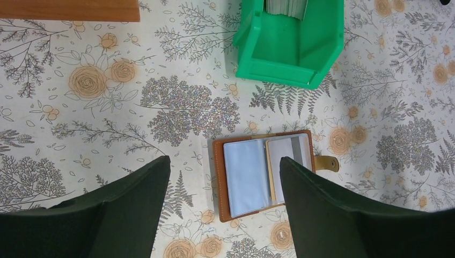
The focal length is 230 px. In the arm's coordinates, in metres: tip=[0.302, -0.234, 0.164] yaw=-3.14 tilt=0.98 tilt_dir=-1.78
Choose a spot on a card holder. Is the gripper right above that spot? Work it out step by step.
Card holder: at (263, 174)
Spot straight below the gripper: (190, 154)
Gap right in the image: about 0.097 m
Gap up in the image: about -0.027 m
Image right, in the arm's axes = (cos(yaw), sin(yaw)) = (cos(-3.14), sin(-3.14)) = (-1.000, -0.002)
Image up, in the arm's axes = (-sin(yaw), cos(yaw)) = (0.002, -1.000)
Move = gap right * image right + gap up * image up = 0.097 * (-1.000, -0.002) + (-0.027) * (0.002, -1.000) = (-0.097, 0.027) m
New position = tip + move = (0.302, -0.234) + (-0.097, 0.027) = (0.205, -0.207) m
Length of the move = sqrt((-0.097)^2 + 0.027^2) = 0.101 m
Lined up (within 0.02 m)? 0.101 >= 0.02, so no
